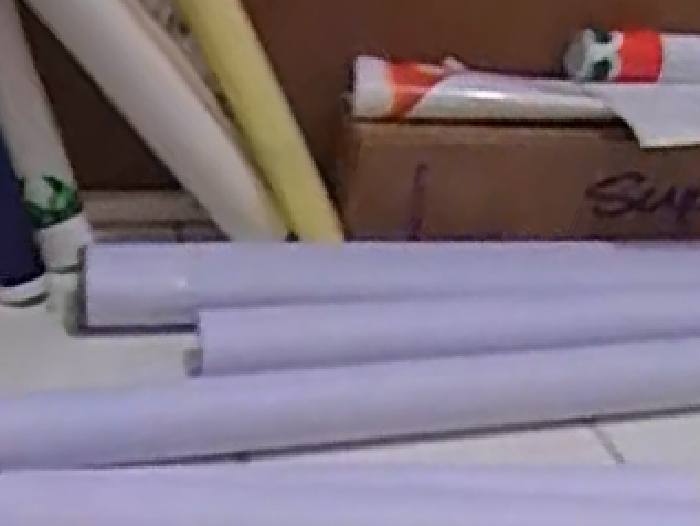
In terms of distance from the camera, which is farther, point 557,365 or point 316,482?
point 557,365

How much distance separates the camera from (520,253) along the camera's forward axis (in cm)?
130.6

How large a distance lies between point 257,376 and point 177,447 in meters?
0.16

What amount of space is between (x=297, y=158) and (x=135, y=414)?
0.39m

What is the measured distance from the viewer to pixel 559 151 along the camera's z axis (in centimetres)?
138.0

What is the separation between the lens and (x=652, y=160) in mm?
1348

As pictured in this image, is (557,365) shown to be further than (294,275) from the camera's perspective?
No

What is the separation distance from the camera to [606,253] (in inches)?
51.20

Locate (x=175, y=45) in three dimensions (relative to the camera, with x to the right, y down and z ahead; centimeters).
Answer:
(-17.4, -21.7, 127.8)

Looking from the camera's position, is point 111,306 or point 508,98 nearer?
point 111,306

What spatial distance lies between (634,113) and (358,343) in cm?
41.1

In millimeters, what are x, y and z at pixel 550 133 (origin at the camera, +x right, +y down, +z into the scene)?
(218, -140, 1372)

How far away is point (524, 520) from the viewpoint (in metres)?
0.89

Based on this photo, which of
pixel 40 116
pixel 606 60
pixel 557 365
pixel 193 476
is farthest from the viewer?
pixel 606 60

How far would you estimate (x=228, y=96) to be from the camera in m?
1.31

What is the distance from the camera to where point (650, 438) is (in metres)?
1.08

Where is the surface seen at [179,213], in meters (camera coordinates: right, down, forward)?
(-0.185, -0.054, 1.399)

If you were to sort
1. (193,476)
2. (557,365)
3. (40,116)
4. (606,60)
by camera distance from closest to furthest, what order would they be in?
(193,476)
(557,365)
(40,116)
(606,60)

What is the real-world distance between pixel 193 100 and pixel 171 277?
213mm

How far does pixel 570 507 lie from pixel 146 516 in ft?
0.98

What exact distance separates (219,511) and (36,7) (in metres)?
0.57

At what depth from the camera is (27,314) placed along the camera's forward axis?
1.25 metres

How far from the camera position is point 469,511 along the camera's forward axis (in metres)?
0.91
